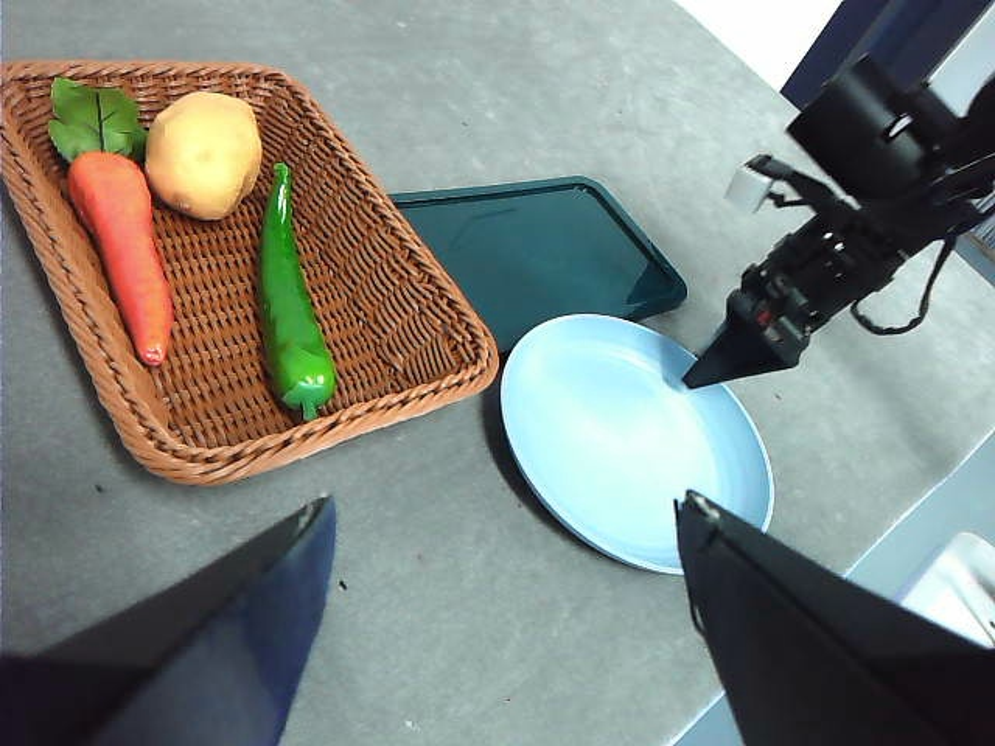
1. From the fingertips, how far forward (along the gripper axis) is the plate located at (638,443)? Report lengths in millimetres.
324 mm
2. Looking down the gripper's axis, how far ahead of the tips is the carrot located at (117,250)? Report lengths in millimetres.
257 mm
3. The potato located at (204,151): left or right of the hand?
left
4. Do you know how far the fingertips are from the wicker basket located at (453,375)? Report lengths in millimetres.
247 mm
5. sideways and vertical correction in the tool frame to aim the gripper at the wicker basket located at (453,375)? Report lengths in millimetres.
left by 30 mm; down by 61 mm
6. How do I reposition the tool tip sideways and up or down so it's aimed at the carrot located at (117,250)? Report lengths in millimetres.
left by 206 mm; up by 2 mm
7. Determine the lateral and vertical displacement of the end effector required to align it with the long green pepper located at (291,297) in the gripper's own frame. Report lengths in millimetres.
left by 122 mm; down by 27 mm
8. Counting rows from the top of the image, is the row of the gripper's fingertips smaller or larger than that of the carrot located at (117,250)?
larger
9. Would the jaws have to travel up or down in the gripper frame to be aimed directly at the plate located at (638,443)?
down
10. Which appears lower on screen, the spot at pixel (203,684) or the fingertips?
the spot at pixel (203,684)
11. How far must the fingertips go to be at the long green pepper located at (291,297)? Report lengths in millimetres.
300 mm
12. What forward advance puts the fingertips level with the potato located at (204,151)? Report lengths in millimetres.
314 mm
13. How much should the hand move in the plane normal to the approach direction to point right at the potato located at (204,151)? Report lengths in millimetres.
left by 176 mm; up by 49 mm
